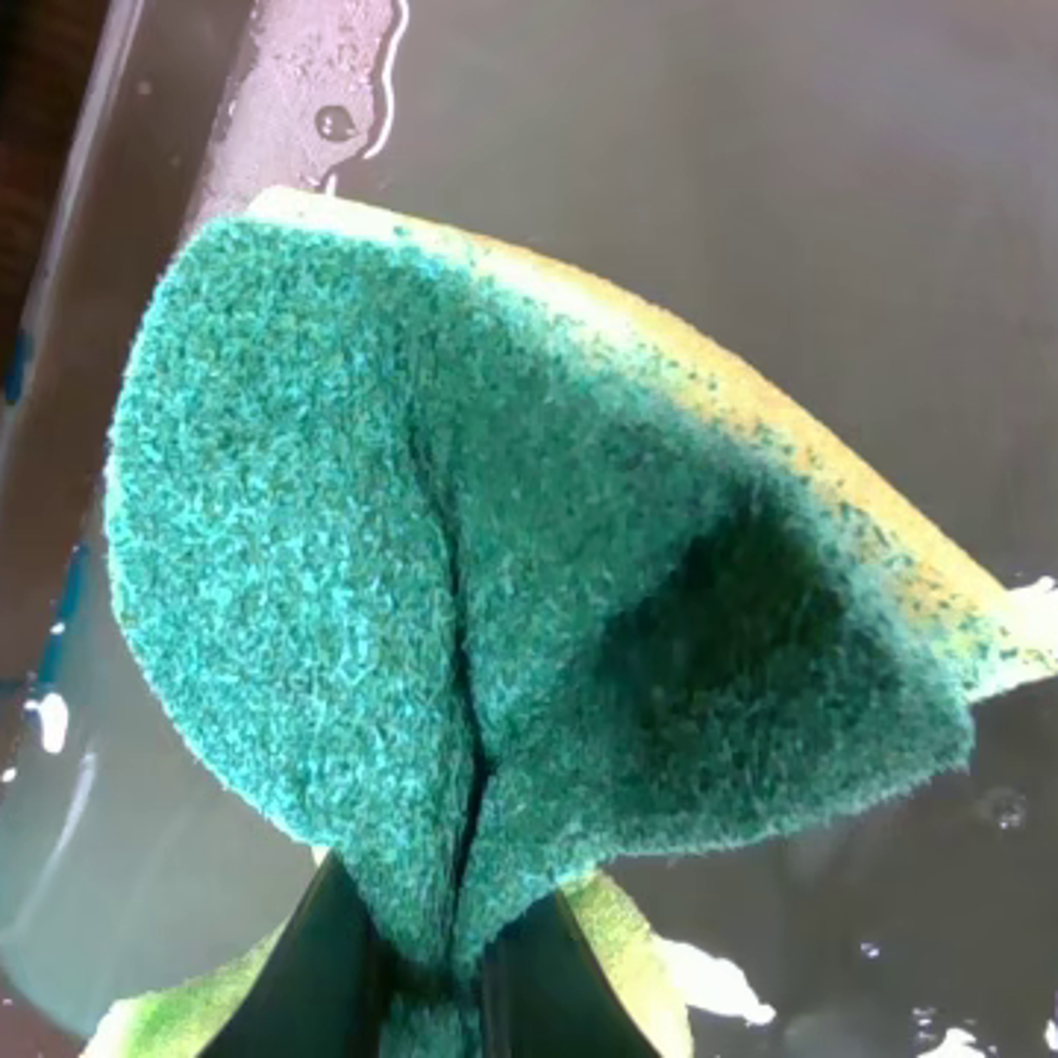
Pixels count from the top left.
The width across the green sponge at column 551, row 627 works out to 5.8 centimeters.
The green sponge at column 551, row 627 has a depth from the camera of 8.0 centimeters.
